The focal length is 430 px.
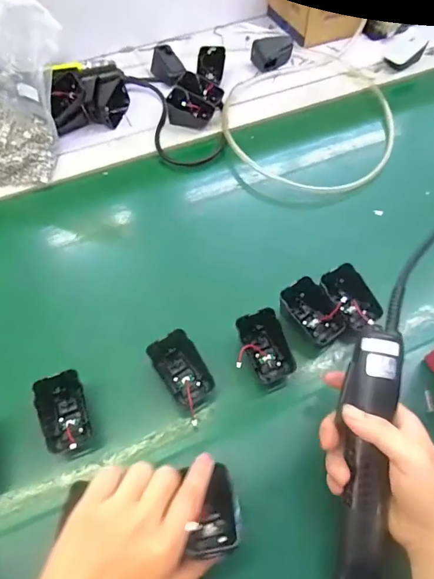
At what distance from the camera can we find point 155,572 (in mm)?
277

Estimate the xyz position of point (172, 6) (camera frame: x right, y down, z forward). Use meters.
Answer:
(-0.103, -0.657, 0.993)

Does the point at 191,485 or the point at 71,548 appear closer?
the point at 71,548

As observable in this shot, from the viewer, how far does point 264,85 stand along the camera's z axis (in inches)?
27.27

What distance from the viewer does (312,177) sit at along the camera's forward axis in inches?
23.58

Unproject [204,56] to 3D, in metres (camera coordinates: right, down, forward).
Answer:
(-0.020, -0.376, 0.691)

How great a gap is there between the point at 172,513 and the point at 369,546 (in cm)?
15.2

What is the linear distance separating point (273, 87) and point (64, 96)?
32.2 centimetres

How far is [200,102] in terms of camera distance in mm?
634

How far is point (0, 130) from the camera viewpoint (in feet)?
1.884

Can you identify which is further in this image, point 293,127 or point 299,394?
point 293,127

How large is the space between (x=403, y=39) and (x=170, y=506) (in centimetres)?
76.7

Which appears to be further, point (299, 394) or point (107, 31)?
point (107, 31)

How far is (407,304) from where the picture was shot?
66.5cm

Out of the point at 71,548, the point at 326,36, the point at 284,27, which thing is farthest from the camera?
the point at 284,27

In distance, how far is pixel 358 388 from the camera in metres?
0.343

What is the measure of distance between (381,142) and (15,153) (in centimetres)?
51.0

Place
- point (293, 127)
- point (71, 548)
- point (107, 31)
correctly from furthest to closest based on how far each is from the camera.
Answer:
point (107, 31) → point (293, 127) → point (71, 548)

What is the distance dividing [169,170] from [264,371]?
33.9 centimetres

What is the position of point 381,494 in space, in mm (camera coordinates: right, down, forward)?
(126, 157, 327)

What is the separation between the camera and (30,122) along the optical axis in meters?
0.598

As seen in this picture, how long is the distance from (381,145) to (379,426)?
44.8cm

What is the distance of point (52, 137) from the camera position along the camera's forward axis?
60.3 cm
